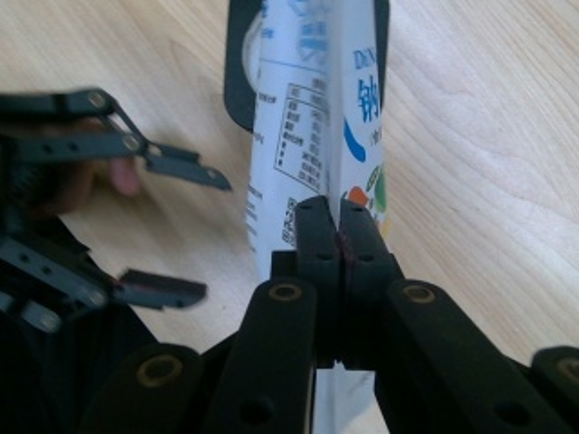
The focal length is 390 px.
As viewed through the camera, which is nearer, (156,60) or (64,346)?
(156,60)

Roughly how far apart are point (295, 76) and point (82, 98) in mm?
102

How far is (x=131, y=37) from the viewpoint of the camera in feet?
0.876

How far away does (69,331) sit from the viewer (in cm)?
32.5

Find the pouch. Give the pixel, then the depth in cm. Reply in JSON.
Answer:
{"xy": [312, 127], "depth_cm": 11.2}

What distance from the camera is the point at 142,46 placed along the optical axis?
26.7cm

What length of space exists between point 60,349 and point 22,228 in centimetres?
19.2

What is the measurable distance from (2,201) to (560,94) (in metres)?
0.309

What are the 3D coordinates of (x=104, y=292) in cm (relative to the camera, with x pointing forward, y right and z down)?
(17.5, -8.2, 3.3)

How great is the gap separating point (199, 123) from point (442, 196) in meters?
0.167

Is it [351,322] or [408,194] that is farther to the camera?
[408,194]

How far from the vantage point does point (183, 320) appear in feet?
0.893

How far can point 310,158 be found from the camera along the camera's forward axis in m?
0.115

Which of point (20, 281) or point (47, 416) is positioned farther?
point (47, 416)

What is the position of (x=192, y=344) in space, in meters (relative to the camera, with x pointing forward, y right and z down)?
(0.272, -0.067, 0.088)

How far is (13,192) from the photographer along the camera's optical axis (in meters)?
0.170

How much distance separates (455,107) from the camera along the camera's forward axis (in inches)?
9.82

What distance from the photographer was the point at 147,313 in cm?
27.4
